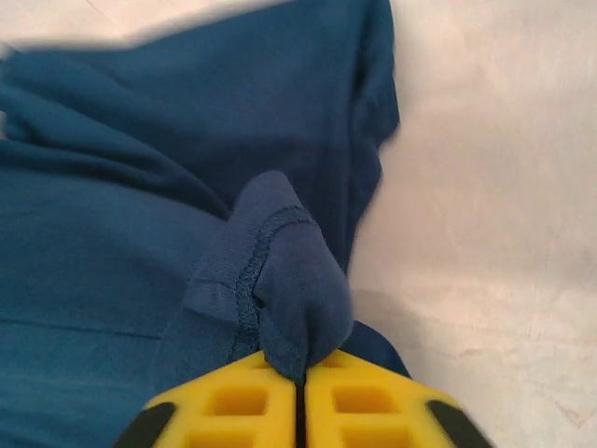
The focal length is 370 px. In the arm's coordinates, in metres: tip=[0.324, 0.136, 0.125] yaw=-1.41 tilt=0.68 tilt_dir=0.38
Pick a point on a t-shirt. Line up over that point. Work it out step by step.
T-shirt: pixel (141, 187)
Going straight down, the gripper lands at: (335, 330)
Error right in the picture ≈ -0.104 m
Error up in the picture ≈ 0.080 m
Picture right, in the arm's axes = (cos(yaw), sin(yaw)) = (cos(-1.41), sin(-1.41)) = (0.160, -0.987)
Picture up, in the arm's axes = (-sin(yaw), cos(yaw)) = (0.987, 0.160)
Move = error right × picture right + error up × picture up = -0.104 × (0.160, -0.987) + 0.080 × (0.987, 0.160) = (0.062, 0.115) m
Goal = tip + move = (0.324, 0.136) + (0.062, 0.115) = (0.386, 0.251) m
Distance to move = √(0.062² + 0.115²) = 0.131 m
Already lined up (within 0.02 m)? 0.131 ≥ 0.02, so no
